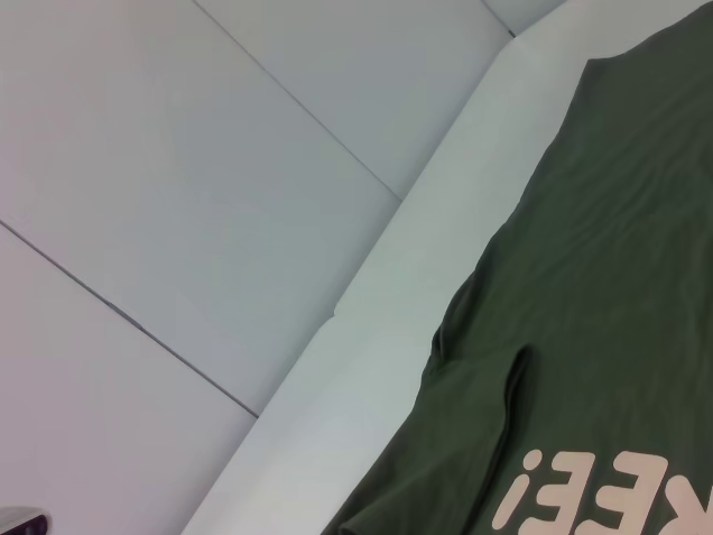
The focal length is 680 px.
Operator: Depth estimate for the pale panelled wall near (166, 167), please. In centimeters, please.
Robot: about 85.9 cm
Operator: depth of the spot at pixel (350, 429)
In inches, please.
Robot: about 24.7 in
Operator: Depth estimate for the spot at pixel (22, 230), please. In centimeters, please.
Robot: about 77.2 cm
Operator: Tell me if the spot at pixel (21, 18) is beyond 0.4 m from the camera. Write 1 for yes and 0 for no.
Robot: 1
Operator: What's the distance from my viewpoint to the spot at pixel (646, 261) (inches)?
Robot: about 17.2 in
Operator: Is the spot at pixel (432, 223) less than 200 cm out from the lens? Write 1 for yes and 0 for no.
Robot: 1
